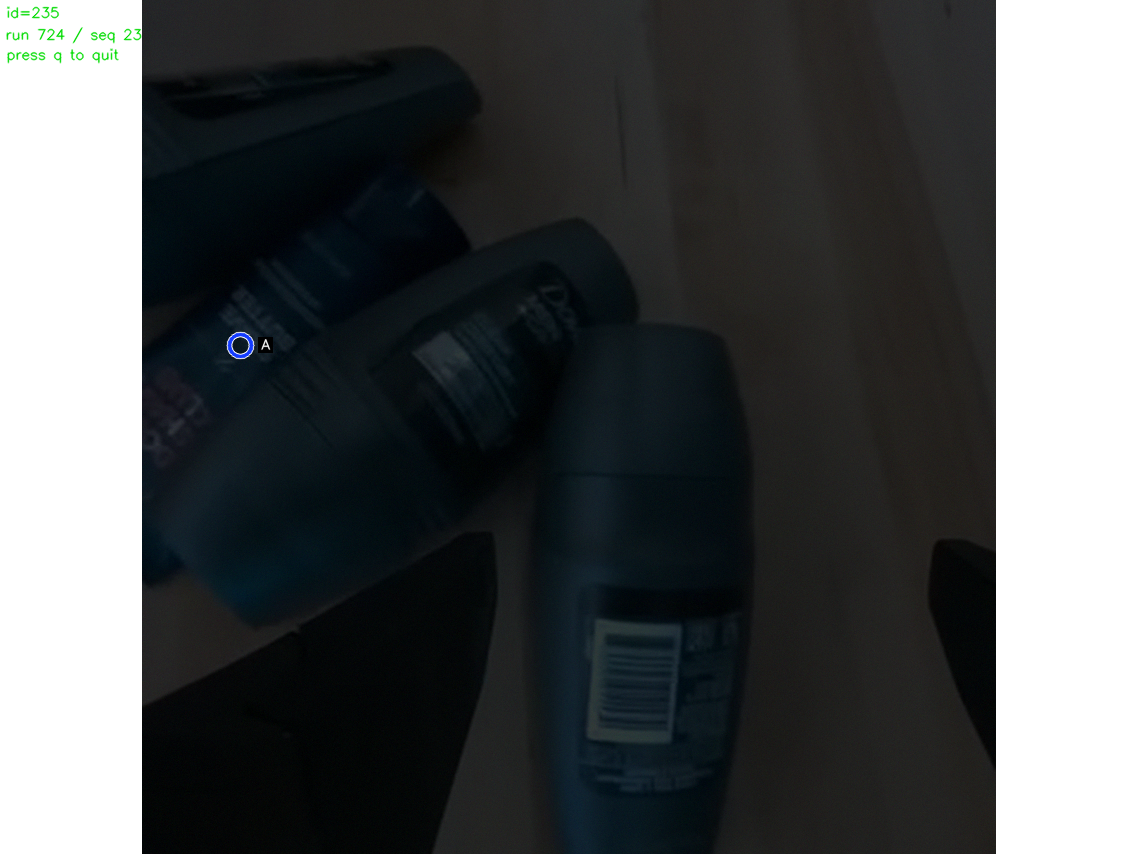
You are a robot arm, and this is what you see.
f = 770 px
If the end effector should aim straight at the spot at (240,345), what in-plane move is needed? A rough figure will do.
0.10 m to the left, 0.02 m up.
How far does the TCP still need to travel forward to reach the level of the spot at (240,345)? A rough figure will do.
About 0.06 m.
